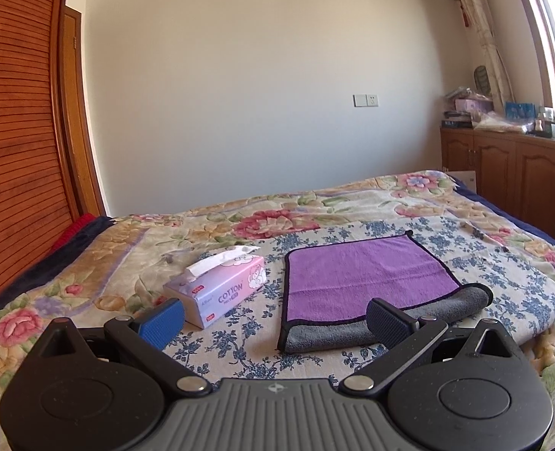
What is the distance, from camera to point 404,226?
0.659 metres

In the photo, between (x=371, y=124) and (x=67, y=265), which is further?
(x=371, y=124)

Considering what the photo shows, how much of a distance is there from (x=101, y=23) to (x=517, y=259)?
8.290 ft

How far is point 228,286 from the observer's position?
0.411 meters

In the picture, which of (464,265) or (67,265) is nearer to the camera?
(464,265)

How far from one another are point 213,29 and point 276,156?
973 mm

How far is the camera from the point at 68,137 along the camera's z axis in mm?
776

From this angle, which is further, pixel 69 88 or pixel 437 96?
pixel 437 96

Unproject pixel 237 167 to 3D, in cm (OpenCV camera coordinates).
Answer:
(-25.7, -37.0, 178.1)

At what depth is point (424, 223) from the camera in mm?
664

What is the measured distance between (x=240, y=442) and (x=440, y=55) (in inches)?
90.96

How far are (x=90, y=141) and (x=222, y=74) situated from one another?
103.0 centimetres

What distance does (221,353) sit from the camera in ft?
1.079

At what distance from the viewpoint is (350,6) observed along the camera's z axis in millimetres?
1444

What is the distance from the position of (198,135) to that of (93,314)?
1.458 m

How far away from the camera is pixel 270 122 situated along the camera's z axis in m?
1.700

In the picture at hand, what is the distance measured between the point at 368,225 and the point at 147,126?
160.3 centimetres

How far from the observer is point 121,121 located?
162.6 cm

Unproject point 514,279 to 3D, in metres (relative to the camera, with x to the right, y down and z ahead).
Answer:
(0.407, 0.088, 0.350)

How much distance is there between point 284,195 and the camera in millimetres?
1075

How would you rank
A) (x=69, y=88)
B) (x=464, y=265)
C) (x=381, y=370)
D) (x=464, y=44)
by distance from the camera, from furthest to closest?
(x=464, y=44) → (x=69, y=88) → (x=464, y=265) → (x=381, y=370)

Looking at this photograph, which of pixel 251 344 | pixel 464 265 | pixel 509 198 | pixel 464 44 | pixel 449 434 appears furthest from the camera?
pixel 464 44

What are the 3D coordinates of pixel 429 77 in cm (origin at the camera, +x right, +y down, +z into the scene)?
(107.5, -106.0, 160.0)
